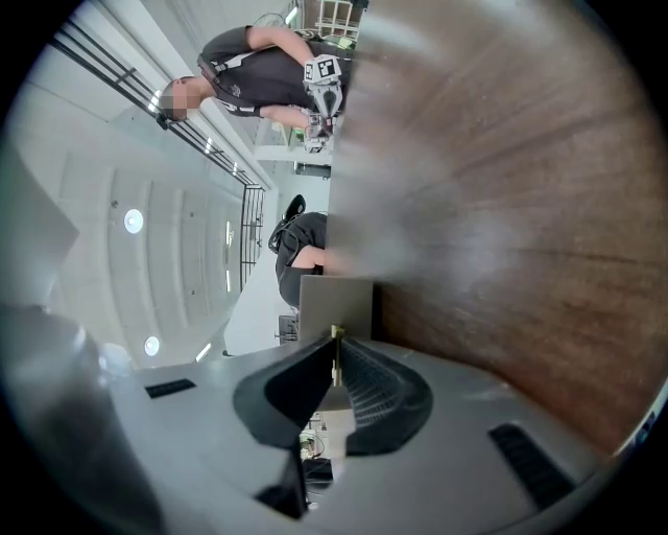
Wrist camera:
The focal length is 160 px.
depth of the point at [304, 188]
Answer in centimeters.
~596.1cm
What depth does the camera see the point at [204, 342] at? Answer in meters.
~4.857m
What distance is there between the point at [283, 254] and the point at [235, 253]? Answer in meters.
~7.570m
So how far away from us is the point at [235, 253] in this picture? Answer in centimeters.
~694.7cm
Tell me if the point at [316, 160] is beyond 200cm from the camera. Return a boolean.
true
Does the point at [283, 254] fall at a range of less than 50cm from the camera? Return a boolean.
false
